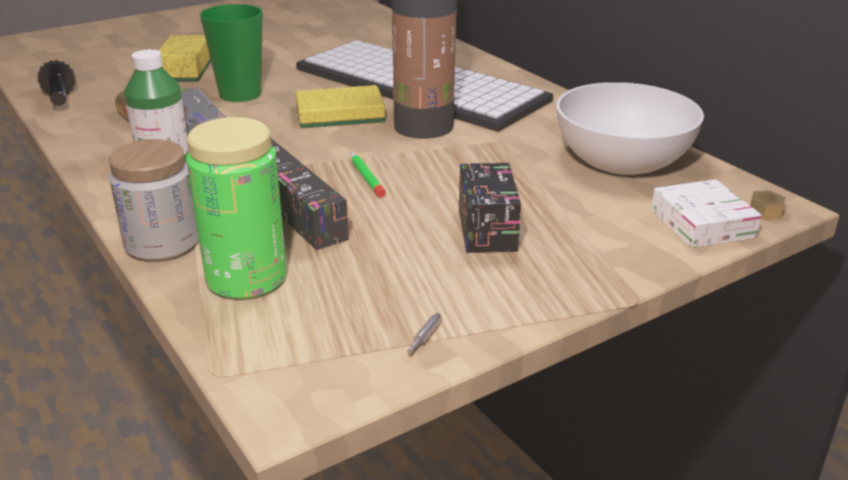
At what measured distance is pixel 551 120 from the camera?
3.678ft

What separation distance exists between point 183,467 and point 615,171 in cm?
119.2

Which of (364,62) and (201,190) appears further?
(364,62)

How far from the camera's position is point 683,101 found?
1.015 m

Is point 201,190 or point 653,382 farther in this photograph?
point 653,382

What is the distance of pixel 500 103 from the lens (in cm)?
112.5

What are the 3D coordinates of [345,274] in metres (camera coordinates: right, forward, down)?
(-0.073, 0.808, 0.032)

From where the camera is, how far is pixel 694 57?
114.3cm

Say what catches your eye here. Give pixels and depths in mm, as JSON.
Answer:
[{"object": "bowl", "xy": [630, 120], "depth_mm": 1059}, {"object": "bottle", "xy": [155, 101], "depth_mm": 945}]

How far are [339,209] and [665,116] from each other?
1.434 ft

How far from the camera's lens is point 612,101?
41.72 inches

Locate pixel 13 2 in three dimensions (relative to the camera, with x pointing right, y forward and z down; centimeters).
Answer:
(-171.6, 363.6, -99.3)

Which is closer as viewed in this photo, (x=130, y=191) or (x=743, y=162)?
(x=130, y=191)

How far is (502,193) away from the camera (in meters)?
0.829

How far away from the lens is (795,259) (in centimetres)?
110.0

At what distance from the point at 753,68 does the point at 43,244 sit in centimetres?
209.6

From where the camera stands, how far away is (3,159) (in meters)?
2.994

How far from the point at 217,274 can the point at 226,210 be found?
0.068m
